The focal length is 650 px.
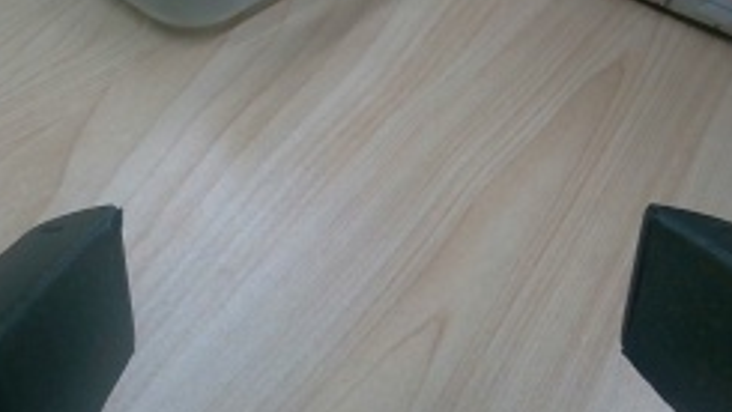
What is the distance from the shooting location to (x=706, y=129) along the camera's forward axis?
9.48 inches

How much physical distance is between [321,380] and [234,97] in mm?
109

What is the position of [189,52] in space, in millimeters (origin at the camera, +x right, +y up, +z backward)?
(-64, 55, -237)

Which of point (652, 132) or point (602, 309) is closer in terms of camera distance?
point (602, 309)

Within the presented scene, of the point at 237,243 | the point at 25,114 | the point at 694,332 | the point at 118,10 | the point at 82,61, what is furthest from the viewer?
the point at 118,10

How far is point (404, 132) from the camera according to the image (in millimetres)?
222

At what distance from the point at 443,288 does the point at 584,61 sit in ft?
0.419

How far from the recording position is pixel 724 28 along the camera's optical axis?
0.275 m

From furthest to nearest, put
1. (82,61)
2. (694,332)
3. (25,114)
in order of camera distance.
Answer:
(82,61) > (25,114) > (694,332)

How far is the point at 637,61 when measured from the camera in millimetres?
264

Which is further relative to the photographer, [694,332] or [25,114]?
[25,114]

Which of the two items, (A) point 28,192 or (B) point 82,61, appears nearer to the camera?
(A) point 28,192

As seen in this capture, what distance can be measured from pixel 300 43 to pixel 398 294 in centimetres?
11.5

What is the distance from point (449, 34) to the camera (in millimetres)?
262

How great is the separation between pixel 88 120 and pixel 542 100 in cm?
15.7

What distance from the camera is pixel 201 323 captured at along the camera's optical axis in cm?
16.5

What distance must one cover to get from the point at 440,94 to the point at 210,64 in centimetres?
8.3

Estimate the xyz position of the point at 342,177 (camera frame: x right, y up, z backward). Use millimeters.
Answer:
(-8, 9, -204)

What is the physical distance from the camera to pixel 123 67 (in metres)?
0.228

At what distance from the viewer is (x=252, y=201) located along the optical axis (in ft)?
0.637

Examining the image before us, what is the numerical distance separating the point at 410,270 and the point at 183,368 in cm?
6.8

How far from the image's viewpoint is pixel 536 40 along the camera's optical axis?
10.46 inches

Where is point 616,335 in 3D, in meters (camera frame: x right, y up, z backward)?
(0.068, -0.036, -0.177)
